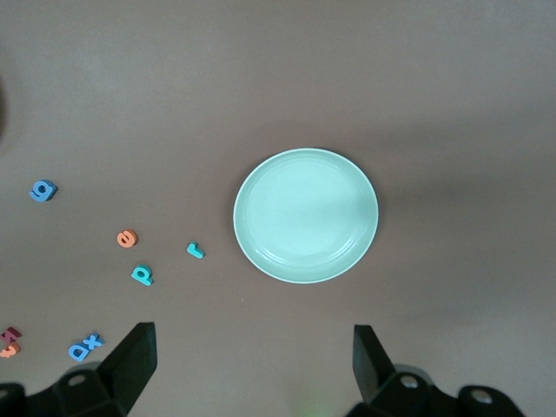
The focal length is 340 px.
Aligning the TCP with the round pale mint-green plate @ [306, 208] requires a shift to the right.
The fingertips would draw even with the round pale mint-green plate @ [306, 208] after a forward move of 321 millimeters.
